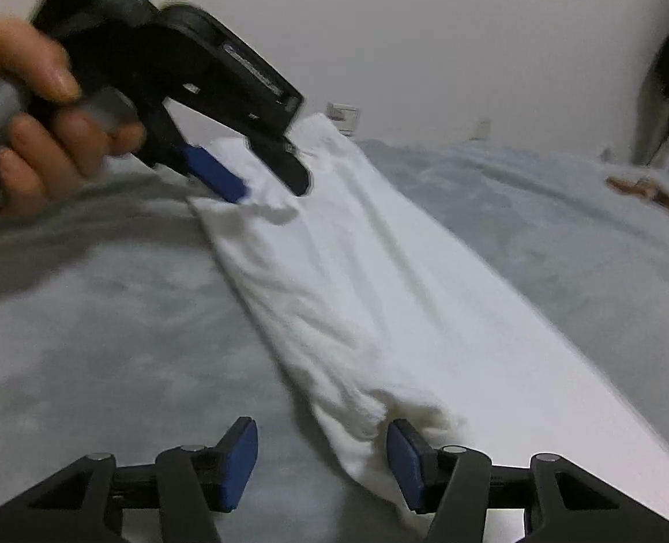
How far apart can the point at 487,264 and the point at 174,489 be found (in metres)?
0.254

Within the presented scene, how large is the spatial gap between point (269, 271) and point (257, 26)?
0.895 metres

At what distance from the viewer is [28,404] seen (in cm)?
13.6

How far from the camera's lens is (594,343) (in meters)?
0.240

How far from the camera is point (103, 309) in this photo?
0.186 m

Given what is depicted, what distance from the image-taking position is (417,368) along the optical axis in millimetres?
191

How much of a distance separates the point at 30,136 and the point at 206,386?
140 mm

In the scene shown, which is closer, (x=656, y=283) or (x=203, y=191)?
(x=203, y=191)

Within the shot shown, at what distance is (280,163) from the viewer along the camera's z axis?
0.780 feet

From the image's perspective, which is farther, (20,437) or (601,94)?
(601,94)

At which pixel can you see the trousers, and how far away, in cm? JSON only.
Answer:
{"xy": [348, 286], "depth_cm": 22.9}

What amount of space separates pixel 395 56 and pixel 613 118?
4.024 ft

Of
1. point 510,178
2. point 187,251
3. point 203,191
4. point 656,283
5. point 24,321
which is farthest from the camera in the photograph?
point 510,178

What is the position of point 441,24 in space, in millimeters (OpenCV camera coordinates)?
(304, -713, 1056)

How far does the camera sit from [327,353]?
0.172m

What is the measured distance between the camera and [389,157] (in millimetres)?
394

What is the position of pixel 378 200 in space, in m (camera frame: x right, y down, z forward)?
(0.031, -0.050, 0.302)

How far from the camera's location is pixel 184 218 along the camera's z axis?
0.257m
